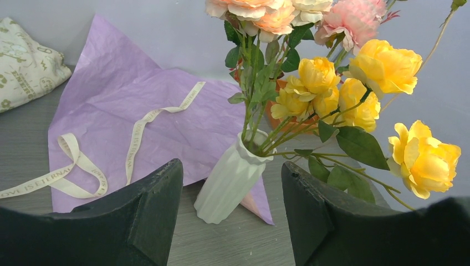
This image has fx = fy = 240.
Measured at the fingertips, my distance to the white ribbed vase located at (230, 180) is 0.272 metres.
